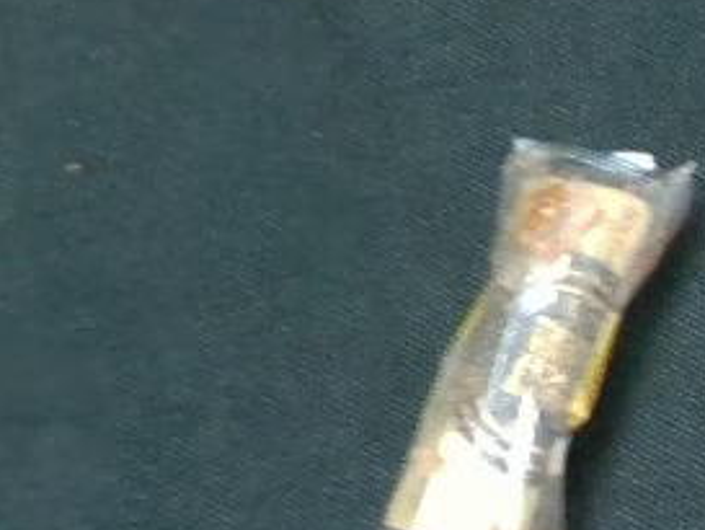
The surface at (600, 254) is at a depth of 38.3 cm.
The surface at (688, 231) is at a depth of 42.0 cm.
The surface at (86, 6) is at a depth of 42.3 cm.
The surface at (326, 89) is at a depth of 42.2 cm.
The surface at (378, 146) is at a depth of 42.0 cm.
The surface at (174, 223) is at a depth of 41.2 cm.
